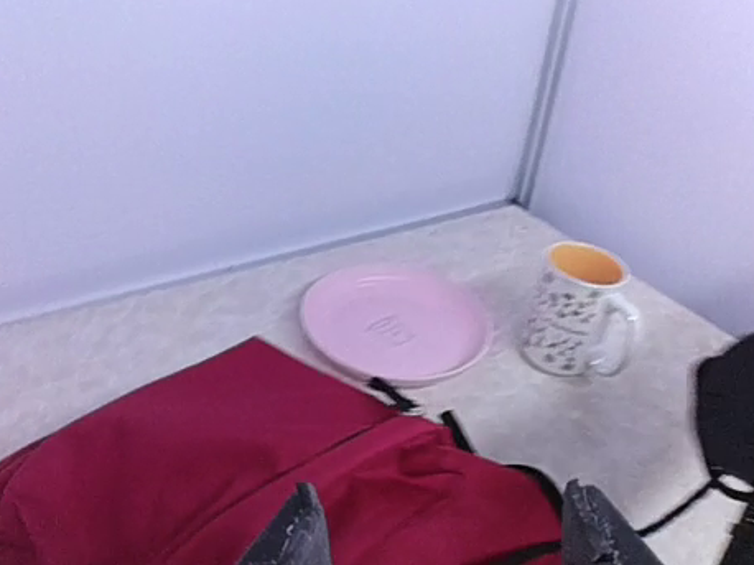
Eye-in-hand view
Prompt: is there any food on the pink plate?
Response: no, the plate is empty.

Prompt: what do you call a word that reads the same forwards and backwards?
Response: it's called a palindrome, like 'level'.

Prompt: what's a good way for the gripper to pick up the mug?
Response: go in slowly and grip it by the handle or rim, keeping it upright so it doesn't tip.

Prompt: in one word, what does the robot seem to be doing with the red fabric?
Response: grasping

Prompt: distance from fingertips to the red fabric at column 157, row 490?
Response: The gap is 8.6in.

